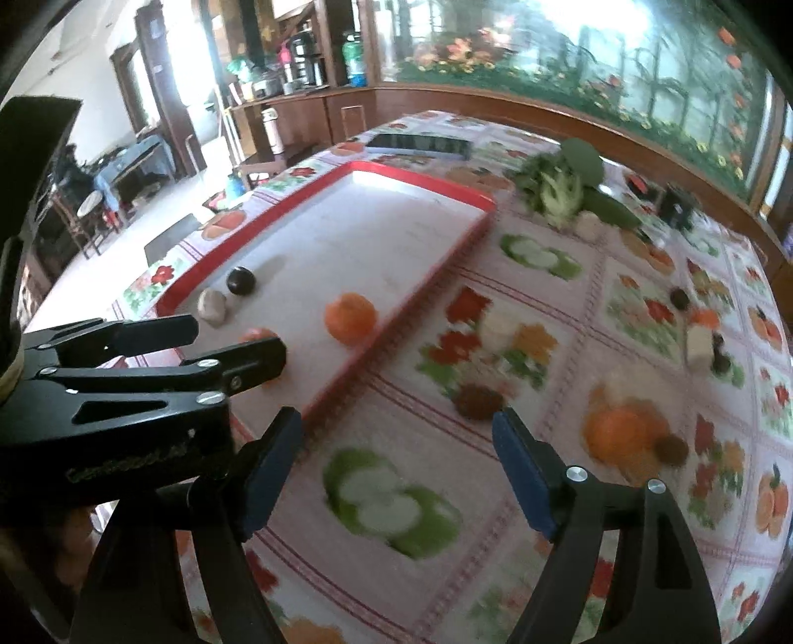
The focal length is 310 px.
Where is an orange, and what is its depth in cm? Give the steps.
Pixel: (351, 318)
Opposite edges: (330, 333), (371, 303)
Apparent size = sqrt((371 - 330)^2 + (333 - 303)^2) = 51 px
True size: about 3.4 cm
Depth = focal length * true size / apparent size = 310 * 3.4 / 51 = 20.7 cm
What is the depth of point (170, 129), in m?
2.08
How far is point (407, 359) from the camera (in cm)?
20.4
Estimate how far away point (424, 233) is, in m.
0.28
